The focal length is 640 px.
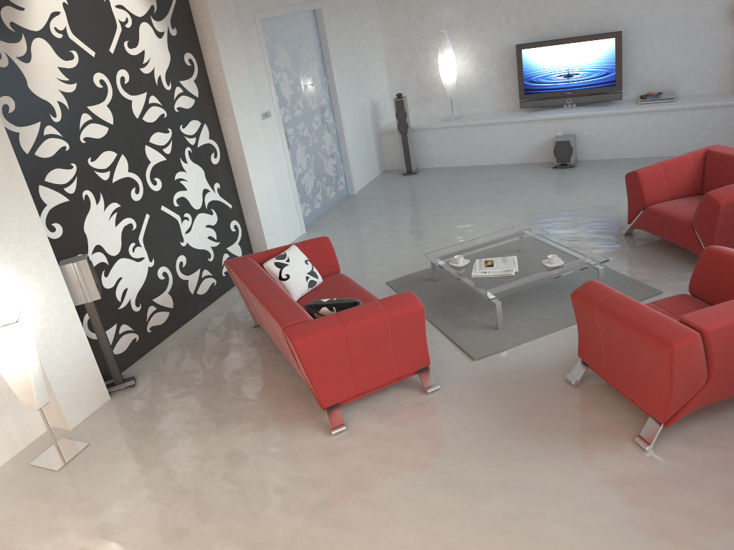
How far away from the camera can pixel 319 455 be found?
391 cm

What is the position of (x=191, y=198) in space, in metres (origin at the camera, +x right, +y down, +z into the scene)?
(-1.66, -0.72, 6.00)

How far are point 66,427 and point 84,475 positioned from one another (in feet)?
2.15

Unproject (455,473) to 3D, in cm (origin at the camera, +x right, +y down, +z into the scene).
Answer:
(50, 112, 357)

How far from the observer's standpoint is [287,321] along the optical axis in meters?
3.99

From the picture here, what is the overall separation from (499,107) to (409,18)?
1.87 m

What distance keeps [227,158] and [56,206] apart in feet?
6.85

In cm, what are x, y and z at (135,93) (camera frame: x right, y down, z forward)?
(-195, -153, 534)

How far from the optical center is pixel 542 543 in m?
3.04

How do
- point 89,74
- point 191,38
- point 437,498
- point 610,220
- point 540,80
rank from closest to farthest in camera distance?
point 437,498 < point 89,74 < point 191,38 < point 610,220 < point 540,80

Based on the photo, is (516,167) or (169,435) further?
(516,167)

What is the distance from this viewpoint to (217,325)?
5.83m

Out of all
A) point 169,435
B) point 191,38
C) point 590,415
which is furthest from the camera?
point 191,38

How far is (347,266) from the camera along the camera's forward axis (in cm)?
662

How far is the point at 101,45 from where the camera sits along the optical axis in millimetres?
5019

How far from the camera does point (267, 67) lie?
276 inches

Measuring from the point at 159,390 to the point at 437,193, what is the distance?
186 inches

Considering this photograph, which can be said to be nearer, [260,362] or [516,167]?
[260,362]

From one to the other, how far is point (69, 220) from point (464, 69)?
21.2ft

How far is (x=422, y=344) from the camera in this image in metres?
4.29

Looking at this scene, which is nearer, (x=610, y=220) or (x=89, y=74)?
(x=89, y=74)

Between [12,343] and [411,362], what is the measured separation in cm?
252

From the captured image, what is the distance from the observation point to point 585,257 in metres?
5.17
